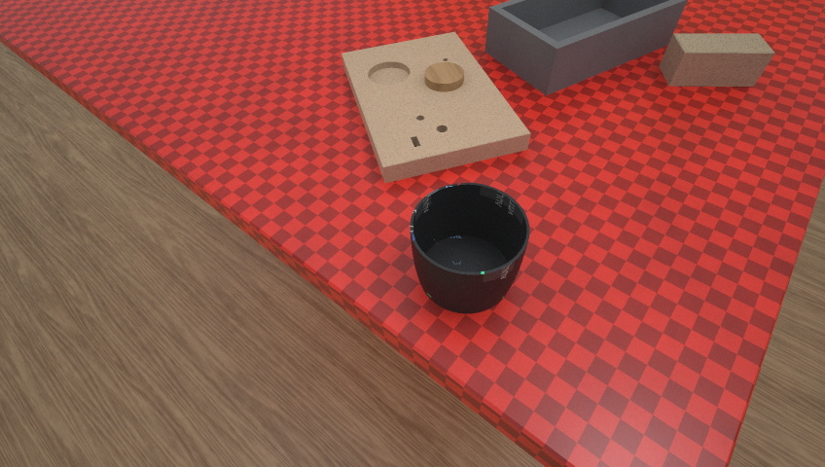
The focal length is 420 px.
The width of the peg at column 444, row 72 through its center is 1.5 in.
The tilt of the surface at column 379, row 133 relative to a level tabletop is 0°.
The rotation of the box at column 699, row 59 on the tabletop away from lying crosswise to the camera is 5°.
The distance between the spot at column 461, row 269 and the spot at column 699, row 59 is 12.4 in.
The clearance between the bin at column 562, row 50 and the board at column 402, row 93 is 1.1 in.
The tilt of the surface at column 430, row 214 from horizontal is 88°.
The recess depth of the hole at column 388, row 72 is 0.3 in.
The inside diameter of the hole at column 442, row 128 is 0.4 in.
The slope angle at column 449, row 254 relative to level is 0°.
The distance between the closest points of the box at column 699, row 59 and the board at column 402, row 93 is 6.7 in.
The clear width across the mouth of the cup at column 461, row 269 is 2.6 in.
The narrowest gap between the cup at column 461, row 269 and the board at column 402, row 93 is 2.7 in.
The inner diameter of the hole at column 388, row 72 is 1.7 in.
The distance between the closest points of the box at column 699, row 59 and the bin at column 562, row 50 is 1.0 in.
